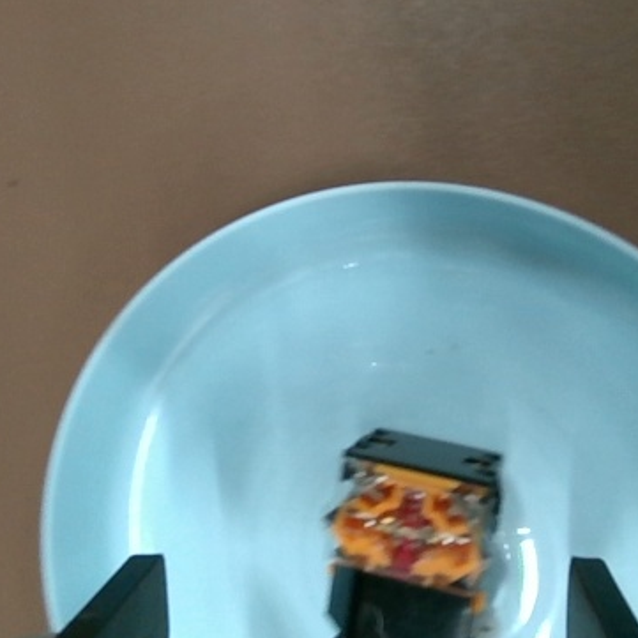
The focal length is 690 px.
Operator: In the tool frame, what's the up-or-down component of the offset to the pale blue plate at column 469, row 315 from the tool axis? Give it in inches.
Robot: Up: 2.6 in
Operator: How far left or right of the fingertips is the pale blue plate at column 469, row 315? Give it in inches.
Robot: Right: 1.0 in
